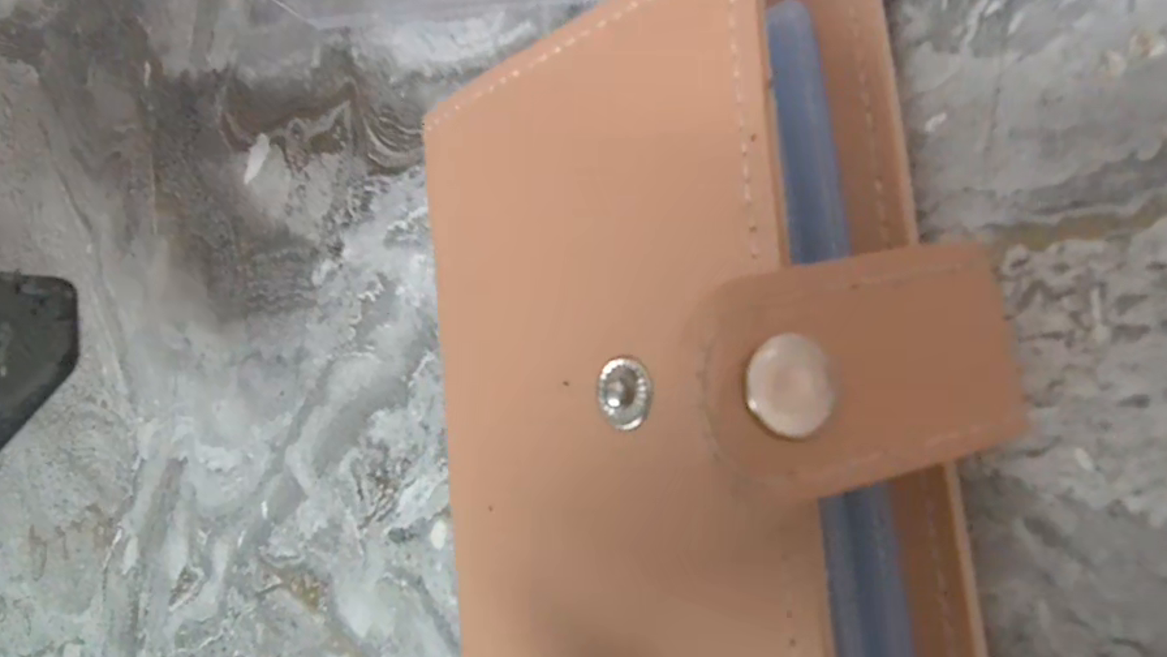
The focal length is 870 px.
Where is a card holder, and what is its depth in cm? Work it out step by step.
Pixel: (644, 576)
Edges: (446, 429), (1019, 387)
Size in pixels = sqrt((1019 - 446)^2 + (429 - 387)^2) = 575 px
Real size: about 8.2 cm
Distance = focal length * real size / size in pixels = 870 * 8.2 / 575 = 12.4 cm
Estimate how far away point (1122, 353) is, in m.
0.105
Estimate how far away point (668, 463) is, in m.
0.112
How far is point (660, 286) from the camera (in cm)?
11.4
